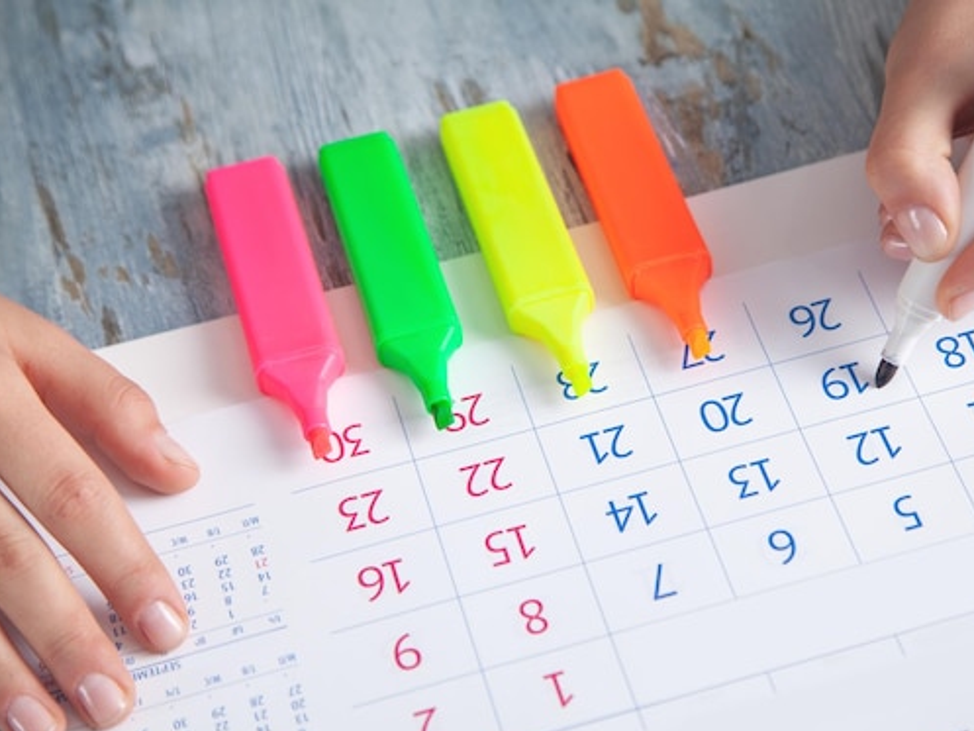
The yellow highlighter @ (522, 234) is at a depth of 23.7 inches.
The green highlighter @ (394, 265) appears at a camera distance of 23.5 inches.
From the lens, the surface at (779, 651) is about 21.1 inches away.
In this image, the depth of the surface at (739, 457) is roughly 22.4 inches.
The depth at the pink highlighter @ (277, 291) is 23.4 inches.
